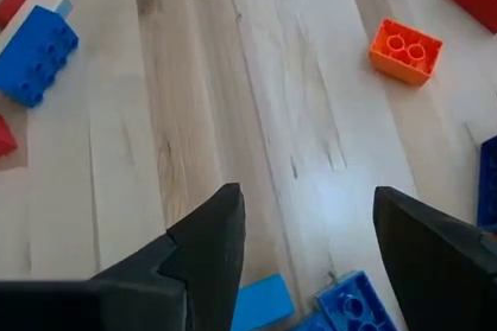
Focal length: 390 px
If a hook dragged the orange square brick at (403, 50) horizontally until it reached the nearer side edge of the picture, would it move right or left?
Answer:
right
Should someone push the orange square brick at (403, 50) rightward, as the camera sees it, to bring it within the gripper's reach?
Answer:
no
